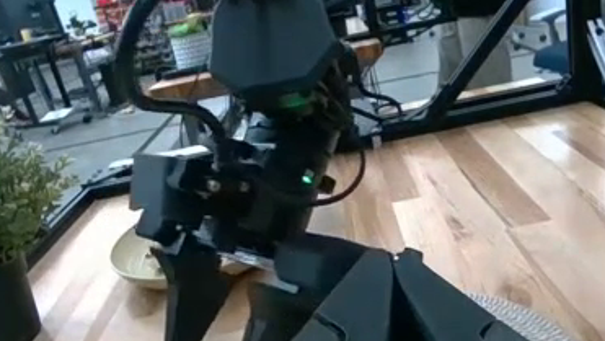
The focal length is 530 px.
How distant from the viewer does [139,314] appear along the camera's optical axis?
1.578 feet

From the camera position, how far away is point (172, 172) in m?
0.276

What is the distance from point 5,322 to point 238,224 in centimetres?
27.5

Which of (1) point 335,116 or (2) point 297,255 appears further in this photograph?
(1) point 335,116

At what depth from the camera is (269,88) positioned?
254 millimetres

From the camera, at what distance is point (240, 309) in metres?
0.447

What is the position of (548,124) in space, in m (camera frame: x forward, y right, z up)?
(0.703, 0.340, 0.063)

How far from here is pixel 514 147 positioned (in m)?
0.654

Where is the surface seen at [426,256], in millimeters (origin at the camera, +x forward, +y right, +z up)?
(457, 110, -76)

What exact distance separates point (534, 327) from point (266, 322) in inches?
6.63

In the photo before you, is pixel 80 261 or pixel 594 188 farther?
pixel 80 261

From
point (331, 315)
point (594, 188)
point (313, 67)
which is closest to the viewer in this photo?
point (331, 315)

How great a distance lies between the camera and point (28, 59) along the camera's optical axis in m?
4.148

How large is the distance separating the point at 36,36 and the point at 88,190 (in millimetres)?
3847

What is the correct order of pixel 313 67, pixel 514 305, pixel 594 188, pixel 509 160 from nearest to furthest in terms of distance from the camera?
1. pixel 313 67
2. pixel 514 305
3. pixel 594 188
4. pixel 509 160

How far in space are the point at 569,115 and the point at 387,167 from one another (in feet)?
0.915

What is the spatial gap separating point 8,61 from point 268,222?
4.454 meters

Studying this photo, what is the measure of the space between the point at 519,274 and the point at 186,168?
27.0cm

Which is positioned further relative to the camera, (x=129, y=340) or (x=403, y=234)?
(x=403, y=234)

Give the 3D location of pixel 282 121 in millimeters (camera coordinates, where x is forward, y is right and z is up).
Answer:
(304, -10, 28)

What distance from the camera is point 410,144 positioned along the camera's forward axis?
29.59 inches

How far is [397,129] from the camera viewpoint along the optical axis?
2.592 feet

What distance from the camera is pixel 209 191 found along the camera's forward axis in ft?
0.951
